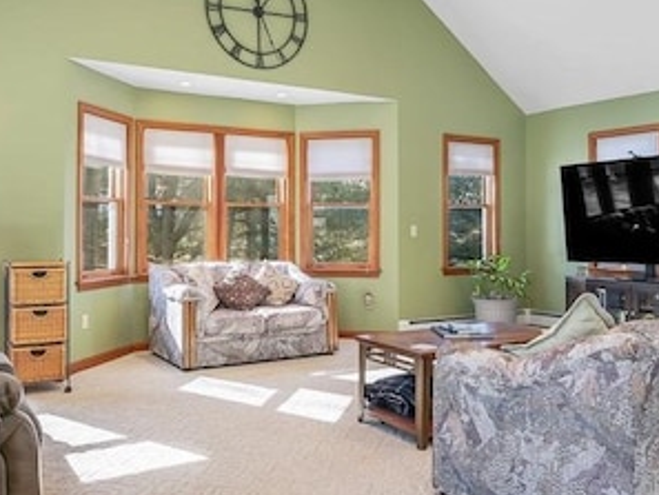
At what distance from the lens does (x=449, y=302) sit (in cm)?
746

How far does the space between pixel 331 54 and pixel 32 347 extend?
12.8ft

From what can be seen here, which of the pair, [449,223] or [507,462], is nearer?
[507,462]

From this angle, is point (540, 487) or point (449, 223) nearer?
point (540, 487)

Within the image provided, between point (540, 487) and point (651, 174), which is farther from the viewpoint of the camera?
point (651, 174)

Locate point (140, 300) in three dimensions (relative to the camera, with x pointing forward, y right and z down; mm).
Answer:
(6400, -1828, 505)

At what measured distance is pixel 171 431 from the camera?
3988 millimetres

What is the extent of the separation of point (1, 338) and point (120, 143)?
211cm

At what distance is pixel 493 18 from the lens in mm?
6999

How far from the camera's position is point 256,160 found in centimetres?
705

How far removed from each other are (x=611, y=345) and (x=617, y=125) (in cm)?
558

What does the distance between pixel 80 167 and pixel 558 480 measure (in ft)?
15.0

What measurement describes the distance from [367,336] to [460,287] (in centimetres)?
354

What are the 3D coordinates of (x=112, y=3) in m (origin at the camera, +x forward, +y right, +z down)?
(5.50, -1.84, -2.07)

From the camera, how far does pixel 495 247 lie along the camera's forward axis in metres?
7.84

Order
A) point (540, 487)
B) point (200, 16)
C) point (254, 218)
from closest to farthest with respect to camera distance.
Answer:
point (540, 487), point (200, 16), point (254, 218)

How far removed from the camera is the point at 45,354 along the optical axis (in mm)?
4878

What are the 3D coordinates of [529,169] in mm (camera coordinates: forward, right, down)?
(8067, 2401, -951)

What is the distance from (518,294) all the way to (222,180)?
354 centimetres

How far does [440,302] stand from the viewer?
739 centimetres

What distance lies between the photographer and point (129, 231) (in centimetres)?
629

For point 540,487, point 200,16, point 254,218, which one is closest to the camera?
point 540,487

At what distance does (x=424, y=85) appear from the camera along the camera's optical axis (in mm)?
7248
